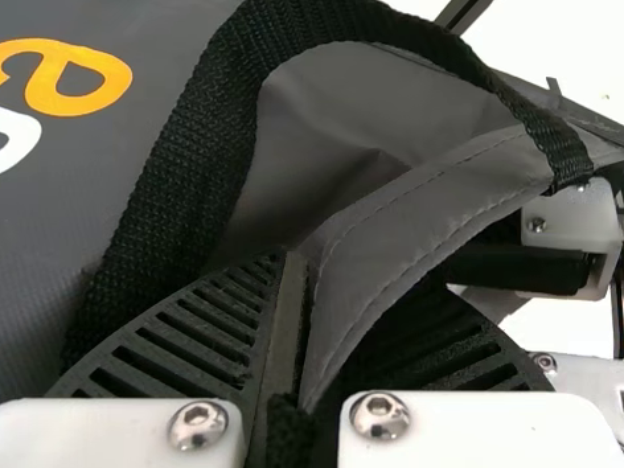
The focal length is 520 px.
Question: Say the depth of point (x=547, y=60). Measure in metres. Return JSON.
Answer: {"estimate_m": 0.525}

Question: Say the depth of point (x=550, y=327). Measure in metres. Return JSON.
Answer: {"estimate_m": 0.443}

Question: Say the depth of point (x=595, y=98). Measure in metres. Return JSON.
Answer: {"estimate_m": 0.579}

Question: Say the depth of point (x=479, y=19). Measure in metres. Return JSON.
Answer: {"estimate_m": 0.443}

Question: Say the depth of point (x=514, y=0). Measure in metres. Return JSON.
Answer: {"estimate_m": 0.426}

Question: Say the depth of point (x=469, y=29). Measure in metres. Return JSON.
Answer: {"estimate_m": 0.458}

